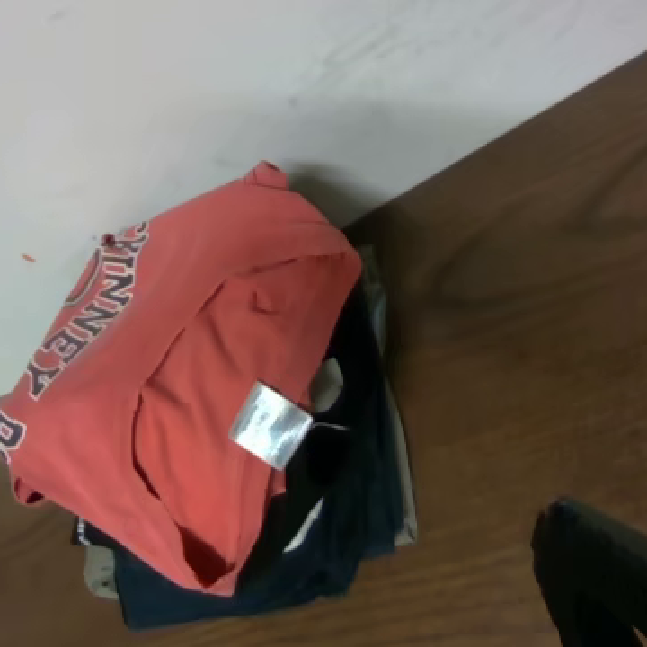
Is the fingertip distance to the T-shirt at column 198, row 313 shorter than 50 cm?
yes
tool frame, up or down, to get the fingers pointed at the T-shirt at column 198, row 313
down
